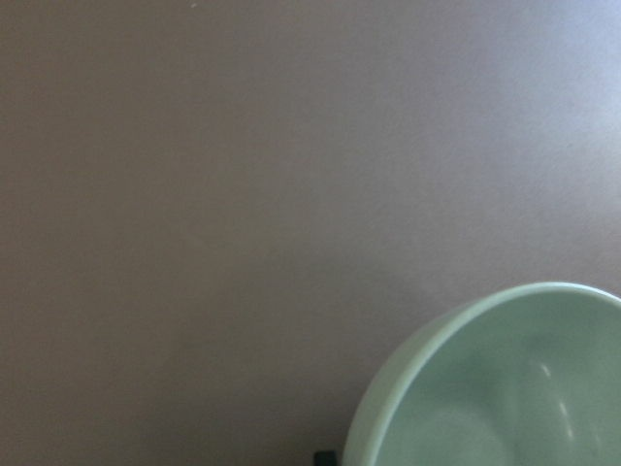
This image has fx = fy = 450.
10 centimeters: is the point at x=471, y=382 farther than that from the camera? Yes
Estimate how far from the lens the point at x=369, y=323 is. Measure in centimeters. 19.2 centimeters
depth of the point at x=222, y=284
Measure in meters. 0.176 meters
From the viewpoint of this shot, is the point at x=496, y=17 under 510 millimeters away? Yes
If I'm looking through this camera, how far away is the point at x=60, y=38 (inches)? 6.8 inches
